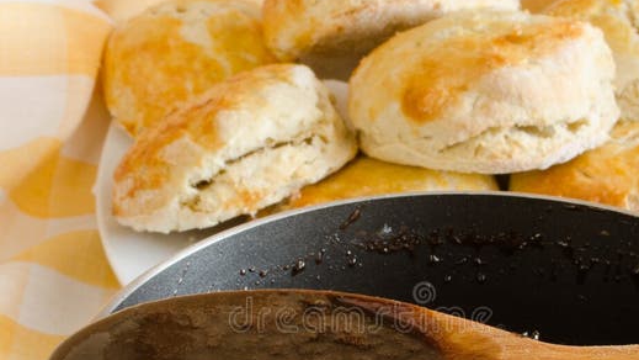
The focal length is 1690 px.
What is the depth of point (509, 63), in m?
0.46
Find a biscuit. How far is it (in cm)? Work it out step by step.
Location: (484, 94)
Edges: (349, 104), (612, 81)
Apparent size = √((612 - 349)² + (104 - 81)²) = 264 px
Physical size ≈ 7.3 cm
Distance from the camera = focal length × physical size / apparent size = 1690 × 7.3 / 264 = 46.7 cm
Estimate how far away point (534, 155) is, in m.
0.46
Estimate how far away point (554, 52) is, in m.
0.47
